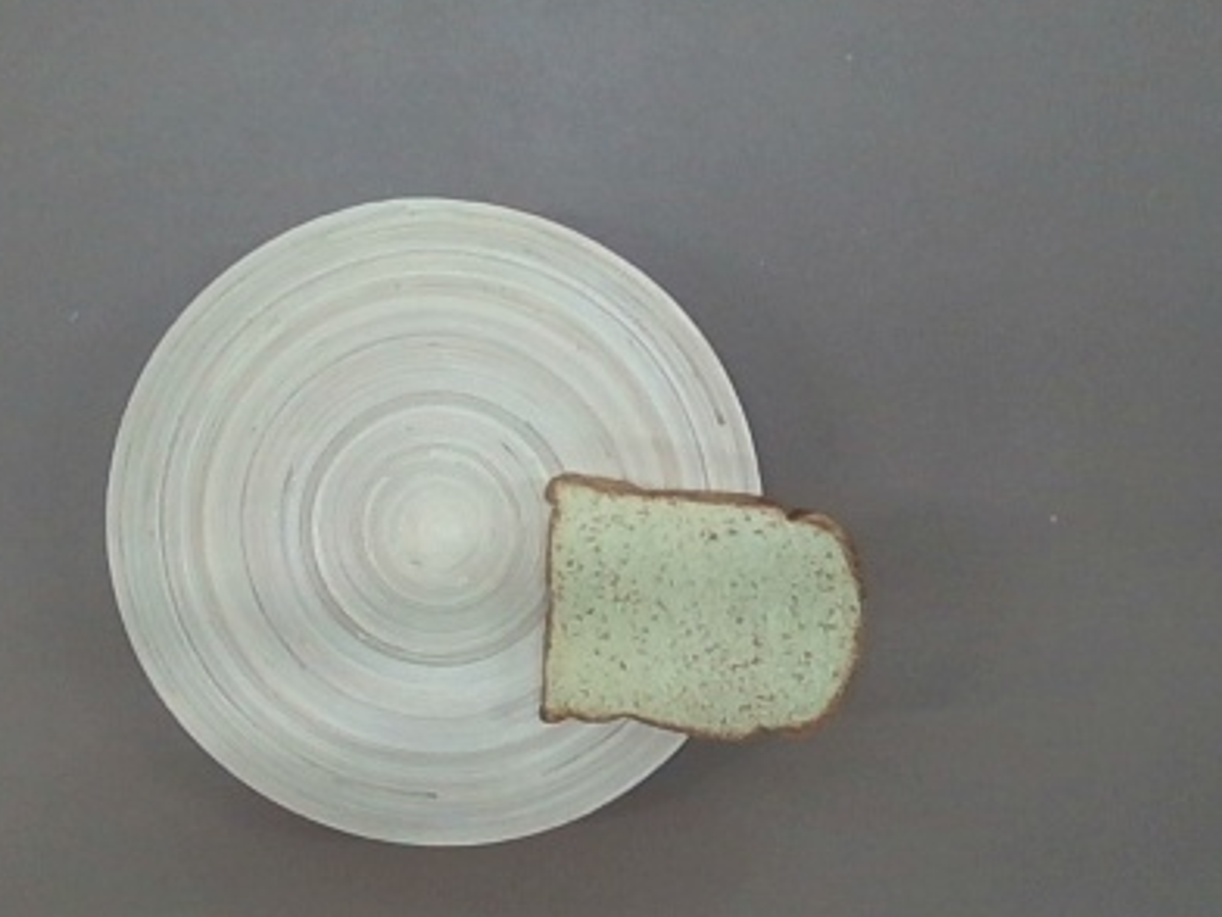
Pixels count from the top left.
the bread seen at (706, 612) measured width:
0.136 m.
d(the plate seen at (353, 425), the bread seen at (706, 612)):
0.182 m.
range to the bread seen at (706, 612):
0.533 m.
